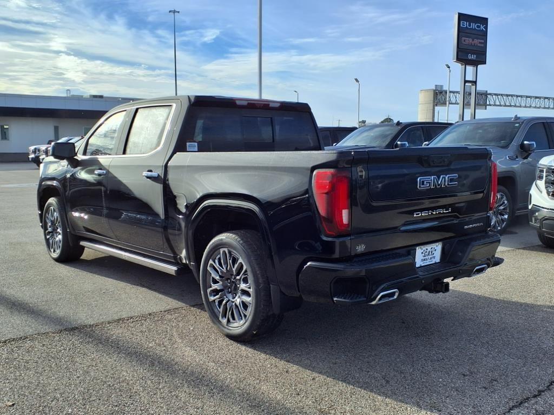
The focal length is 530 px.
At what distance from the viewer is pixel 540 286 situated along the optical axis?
546 cm

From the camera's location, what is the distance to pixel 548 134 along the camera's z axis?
920cm

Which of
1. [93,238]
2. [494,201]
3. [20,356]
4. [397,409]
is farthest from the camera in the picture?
[93,238]

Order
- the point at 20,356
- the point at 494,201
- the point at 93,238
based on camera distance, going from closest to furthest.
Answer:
the point at 20,356
the point at 494,201
the point at 93,238

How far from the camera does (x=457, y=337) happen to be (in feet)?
13.4

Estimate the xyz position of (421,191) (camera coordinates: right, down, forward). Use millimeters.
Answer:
(1017, -116, 3703)

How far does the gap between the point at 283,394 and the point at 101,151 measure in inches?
142

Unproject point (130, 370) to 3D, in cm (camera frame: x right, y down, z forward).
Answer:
(-97, 108, 349)

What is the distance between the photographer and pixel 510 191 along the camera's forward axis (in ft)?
28.1

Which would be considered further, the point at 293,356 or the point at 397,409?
the point at 293,356

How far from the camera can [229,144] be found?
4.98 meters

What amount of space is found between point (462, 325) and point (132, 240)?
3.09m

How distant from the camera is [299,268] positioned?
3457 mm

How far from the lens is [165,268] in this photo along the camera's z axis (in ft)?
15.1

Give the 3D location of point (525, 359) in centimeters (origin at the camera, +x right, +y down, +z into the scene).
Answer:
(172, 106, 366)

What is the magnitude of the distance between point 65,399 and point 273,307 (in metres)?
1.43

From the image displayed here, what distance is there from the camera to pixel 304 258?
3.42 metres

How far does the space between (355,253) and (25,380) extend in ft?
7.36

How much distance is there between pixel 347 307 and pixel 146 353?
6.39 ft

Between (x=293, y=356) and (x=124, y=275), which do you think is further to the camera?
(x=124, y=275)

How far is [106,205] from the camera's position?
5.36m

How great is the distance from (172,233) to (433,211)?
2142 millimetres

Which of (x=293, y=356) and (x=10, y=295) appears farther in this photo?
(x=10, y=295)
